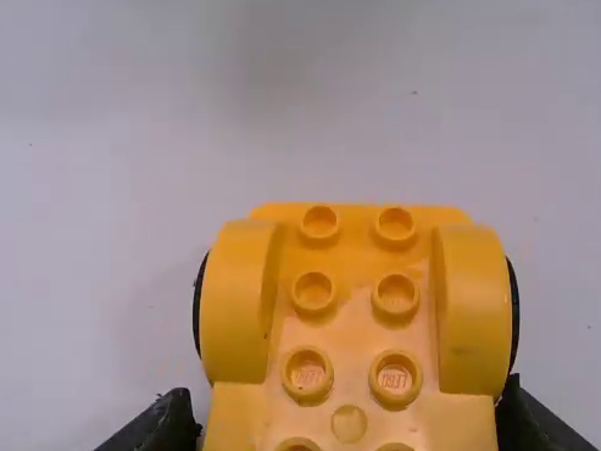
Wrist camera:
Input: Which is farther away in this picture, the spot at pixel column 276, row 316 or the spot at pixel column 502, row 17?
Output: the spot at pixel column 502, row 17
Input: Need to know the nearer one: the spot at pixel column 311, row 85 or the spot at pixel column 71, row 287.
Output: the spot at pixel column 71, row 287
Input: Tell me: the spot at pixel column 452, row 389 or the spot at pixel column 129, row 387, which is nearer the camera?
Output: the spot at pixel column 452, row 389
